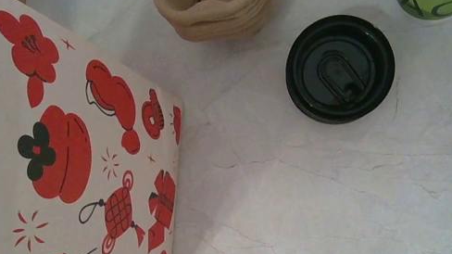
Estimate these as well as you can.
Pushing the black lid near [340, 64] from its right side in the image, would it travel toward the middle or the edge of the photo? Answer: the middle
Trimming one side off the image so that the black lid stays in, which side goes, the right or left? Answer: left
